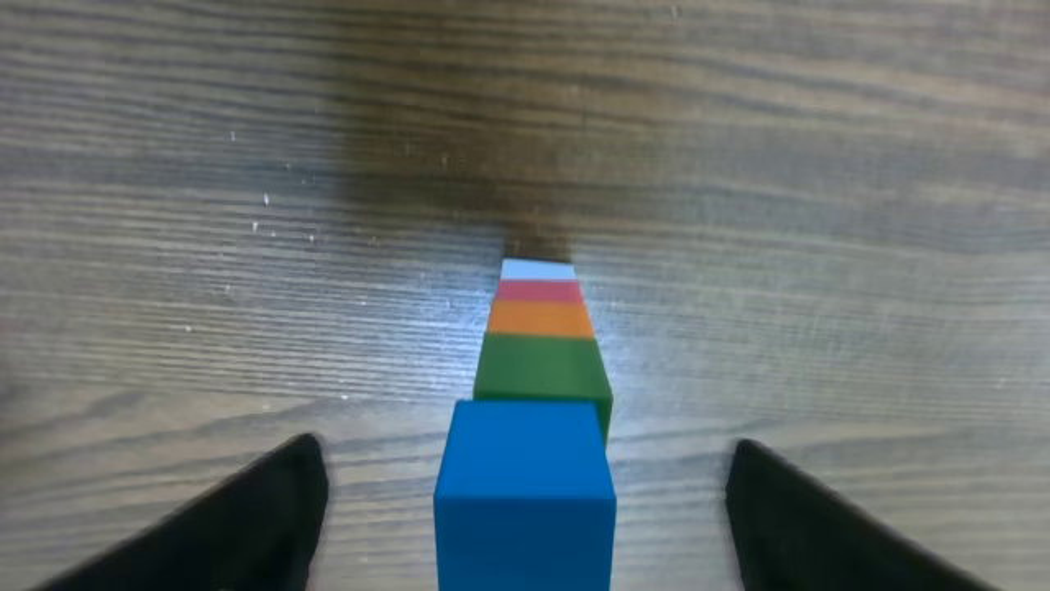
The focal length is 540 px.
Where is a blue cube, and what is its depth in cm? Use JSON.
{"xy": [522, 494], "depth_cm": 7.6}
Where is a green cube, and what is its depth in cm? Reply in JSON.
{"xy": [534, 368], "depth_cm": 10.9}
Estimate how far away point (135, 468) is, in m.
0.225
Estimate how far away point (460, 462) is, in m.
0.082
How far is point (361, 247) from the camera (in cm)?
19.5
